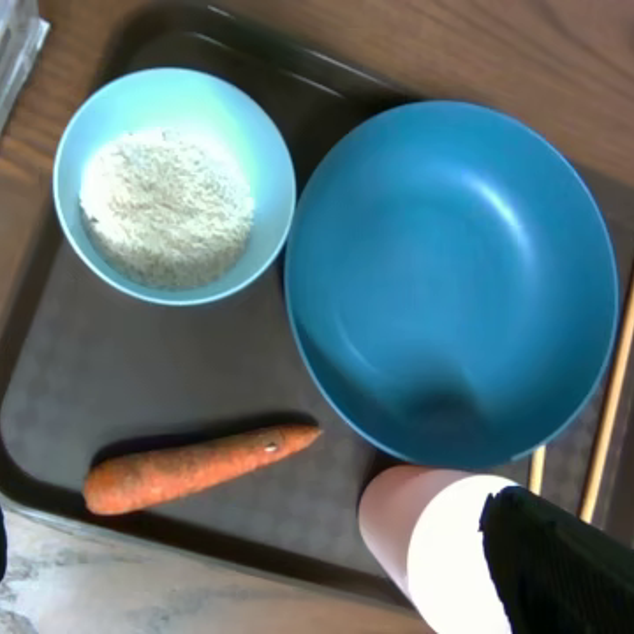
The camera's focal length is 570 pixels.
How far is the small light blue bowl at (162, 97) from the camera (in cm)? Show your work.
True span ≈ 12.1 cm
Edges: (55, 187), (294, 187)
Span in pixels = 294 - 55 = 239 px
Depth = focal length · true span / span in pixels = 570 · 12.1 / 239 = 28.9 cm
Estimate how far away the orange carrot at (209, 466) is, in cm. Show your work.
True span ≈ 11.8 cm
Edges: (85, 492), (303, 448)
Span in pixels = √((303 - 85)² + (492 - 448)²) = 222 px
Depth = focal length · true span / span in pixels = 570 · 11.8 / 222 = 30.3 cm
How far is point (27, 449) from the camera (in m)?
0.303
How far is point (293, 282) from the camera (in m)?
0.304
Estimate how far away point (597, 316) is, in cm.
32.9
